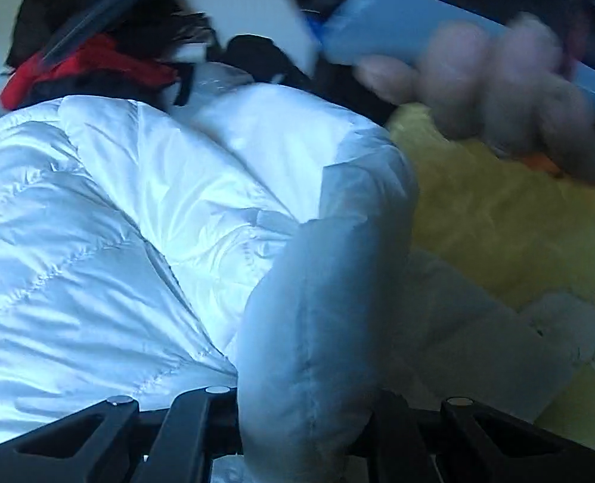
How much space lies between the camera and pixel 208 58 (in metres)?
1.73

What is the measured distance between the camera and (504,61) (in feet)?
0.34

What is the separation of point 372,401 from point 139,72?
5.549ft

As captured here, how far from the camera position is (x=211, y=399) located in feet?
0.32

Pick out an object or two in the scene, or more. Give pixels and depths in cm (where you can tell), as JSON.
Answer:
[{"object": "yellow bedcover", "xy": [563, 224], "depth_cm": 31.6}, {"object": "white puffy jacket", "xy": [86, 254]}]

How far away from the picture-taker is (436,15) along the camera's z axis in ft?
0.37

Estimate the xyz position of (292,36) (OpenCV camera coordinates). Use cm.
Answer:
(-2.1, -99.1, 200.1)

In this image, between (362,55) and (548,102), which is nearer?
(548,102)

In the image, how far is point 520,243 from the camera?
303 mm

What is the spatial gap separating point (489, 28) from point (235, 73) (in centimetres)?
172.8

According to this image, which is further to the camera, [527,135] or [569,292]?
[569,292]

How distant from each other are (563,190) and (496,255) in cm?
14.3

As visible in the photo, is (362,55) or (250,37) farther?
(250,37)

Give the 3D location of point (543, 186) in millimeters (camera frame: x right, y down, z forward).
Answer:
(232, -54, 376)

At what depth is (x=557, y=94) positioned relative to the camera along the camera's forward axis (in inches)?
3.92

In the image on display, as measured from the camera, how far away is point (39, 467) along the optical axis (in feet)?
0.19

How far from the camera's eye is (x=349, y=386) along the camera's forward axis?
87mm

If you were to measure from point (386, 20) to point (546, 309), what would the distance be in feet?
0.66
